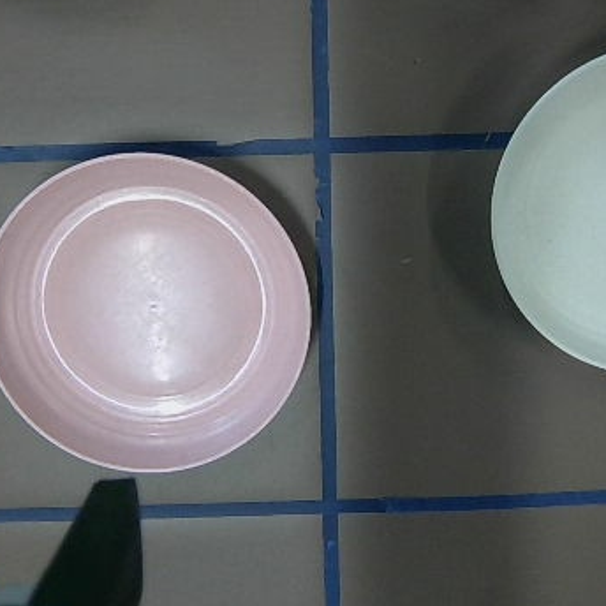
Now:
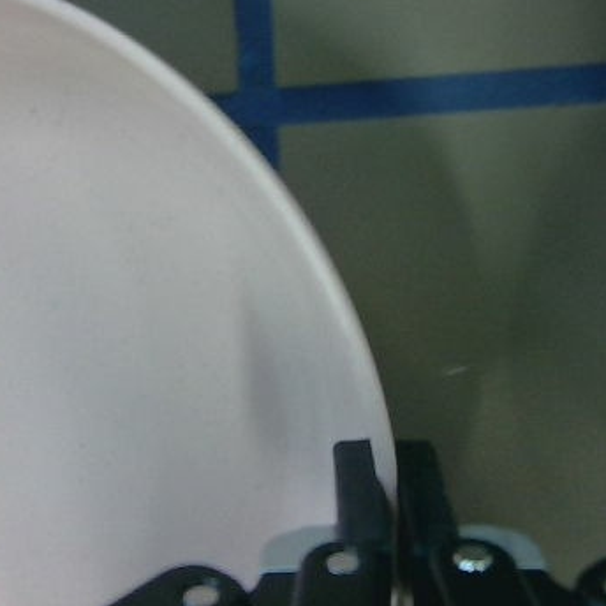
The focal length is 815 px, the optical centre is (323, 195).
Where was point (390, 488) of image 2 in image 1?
on the gripper
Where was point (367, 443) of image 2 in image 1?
on the gripper
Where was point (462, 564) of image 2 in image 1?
on the gripper
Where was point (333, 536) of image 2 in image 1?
on the gripper
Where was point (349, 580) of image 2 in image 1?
on the gripper
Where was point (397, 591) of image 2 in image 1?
on the gripper
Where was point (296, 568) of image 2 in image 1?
on the gripper
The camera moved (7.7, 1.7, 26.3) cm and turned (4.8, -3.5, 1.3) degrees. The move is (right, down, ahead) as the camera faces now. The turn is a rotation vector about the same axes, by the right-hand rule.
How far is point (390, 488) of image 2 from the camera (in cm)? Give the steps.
Same point in image 1: it moves with the camera, so can't triangulate
Depth by eye: about 14.6 cm
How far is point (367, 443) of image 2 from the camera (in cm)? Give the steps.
Same point in image 1: it moves with the camera, so can't triangulate
Depth by eye: about 15.8 cm
